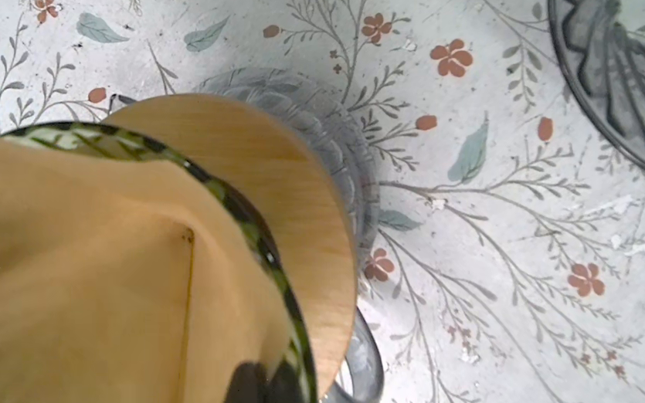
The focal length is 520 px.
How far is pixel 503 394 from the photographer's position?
26.3cm

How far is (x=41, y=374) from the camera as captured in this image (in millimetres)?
127

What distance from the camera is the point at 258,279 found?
9.2 centimetres

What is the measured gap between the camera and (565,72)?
0.153 meters

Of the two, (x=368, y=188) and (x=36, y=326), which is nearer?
(x=36, y=326)

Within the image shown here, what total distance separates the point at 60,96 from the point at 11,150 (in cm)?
19.0

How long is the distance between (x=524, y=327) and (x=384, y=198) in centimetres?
7.9

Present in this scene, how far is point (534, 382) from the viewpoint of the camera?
0.259 metres

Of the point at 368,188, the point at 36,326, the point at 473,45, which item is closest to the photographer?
the point at 36,326

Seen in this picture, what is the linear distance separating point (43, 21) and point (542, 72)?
0.252 metres

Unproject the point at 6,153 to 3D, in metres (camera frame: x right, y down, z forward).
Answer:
(-0.065, -0.009, 0.100)

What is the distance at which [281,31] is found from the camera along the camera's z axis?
24.2 cm

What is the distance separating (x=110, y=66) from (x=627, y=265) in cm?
25.6

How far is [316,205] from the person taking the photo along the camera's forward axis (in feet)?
0.482

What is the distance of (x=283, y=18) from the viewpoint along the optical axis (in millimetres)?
241

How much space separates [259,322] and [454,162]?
169 mm

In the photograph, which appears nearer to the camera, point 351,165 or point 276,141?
point 276,141

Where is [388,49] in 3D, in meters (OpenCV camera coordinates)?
(0.029, -0.067, 0.237)

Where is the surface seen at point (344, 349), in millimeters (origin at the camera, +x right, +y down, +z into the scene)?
(5, 36, 152)

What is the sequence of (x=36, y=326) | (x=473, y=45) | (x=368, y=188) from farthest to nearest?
(x=368, y=188) → (x=473, y=45) → (x=36, y=326)

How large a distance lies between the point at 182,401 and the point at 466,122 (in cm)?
16.4

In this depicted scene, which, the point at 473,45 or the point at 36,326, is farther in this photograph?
the point at 473,45

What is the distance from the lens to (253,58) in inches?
9.74
